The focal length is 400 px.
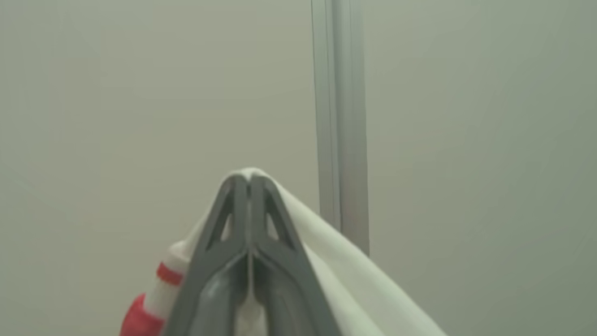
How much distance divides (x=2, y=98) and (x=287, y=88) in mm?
300

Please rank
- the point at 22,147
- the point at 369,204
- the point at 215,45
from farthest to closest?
the point at 369,204, the point at 215,45, the point at 22,147

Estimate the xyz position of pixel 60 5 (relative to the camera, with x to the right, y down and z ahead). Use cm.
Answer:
(-23.8, -16.4, 36.8)

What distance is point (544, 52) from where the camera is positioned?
1.937 feet

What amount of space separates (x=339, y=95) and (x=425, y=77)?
12.2 centimetres

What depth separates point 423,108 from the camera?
1.755ft

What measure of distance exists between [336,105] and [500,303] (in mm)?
405

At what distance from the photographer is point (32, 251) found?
0.37 m

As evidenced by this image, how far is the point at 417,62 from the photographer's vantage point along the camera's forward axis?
1.712 ft

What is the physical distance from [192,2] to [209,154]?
172 mm

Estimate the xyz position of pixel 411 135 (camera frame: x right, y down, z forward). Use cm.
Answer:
(14.5, -4.3, 53.3)

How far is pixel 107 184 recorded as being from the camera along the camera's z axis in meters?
0.41

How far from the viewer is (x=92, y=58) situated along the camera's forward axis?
0.39 meters

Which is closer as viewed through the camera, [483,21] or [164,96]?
[164,96]

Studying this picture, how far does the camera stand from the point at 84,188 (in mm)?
394

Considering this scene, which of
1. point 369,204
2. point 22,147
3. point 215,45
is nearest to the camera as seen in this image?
point 22,147

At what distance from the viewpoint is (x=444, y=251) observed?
57.6 cm

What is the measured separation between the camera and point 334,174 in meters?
0.50

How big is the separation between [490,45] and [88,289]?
585 mm

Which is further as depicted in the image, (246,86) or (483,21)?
(483,21)

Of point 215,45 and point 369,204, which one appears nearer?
point 215,45

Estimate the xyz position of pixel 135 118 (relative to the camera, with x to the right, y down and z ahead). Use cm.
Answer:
(-17.6, -5.4, 41.1)

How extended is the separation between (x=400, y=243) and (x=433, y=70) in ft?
0.77
